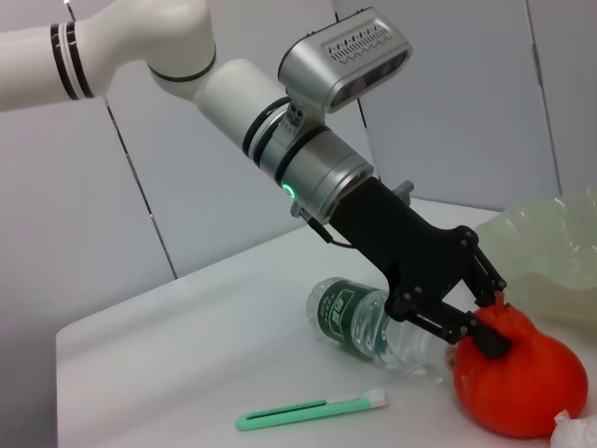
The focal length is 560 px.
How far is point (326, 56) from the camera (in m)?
0.353
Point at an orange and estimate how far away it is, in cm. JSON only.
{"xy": [522, 378], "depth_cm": 35.7}
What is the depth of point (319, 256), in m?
0.836
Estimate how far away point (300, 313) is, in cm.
66.6
